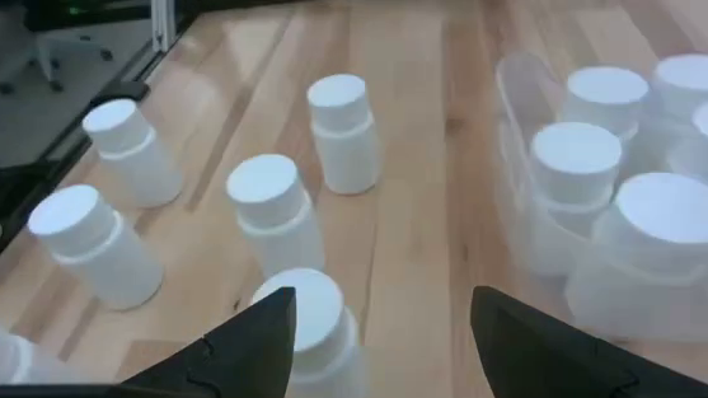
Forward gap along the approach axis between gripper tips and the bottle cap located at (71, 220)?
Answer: Approximately 96 millimeters.
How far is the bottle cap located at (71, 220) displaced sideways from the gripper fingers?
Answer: Left by 146 millimeters.
